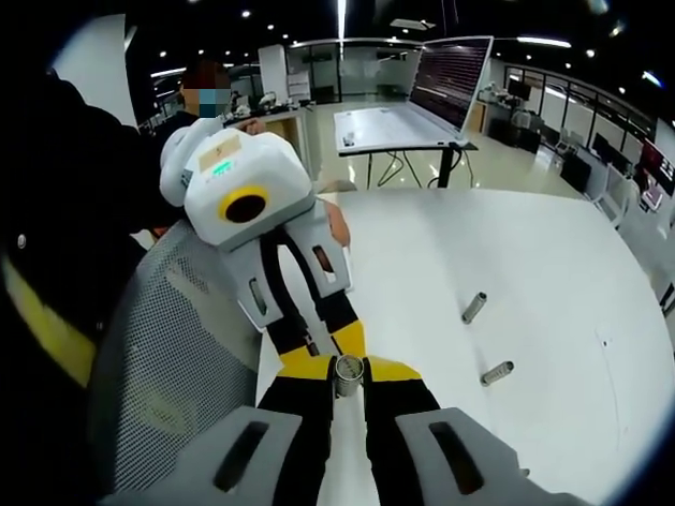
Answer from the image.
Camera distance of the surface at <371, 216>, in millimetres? 448 mm
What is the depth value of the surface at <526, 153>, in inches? 121.8 in
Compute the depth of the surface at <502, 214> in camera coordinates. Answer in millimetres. 427 mm
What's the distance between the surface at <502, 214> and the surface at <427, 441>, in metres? 0.548 m
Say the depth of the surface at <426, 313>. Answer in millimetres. 283 mm
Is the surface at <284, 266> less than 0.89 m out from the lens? yes
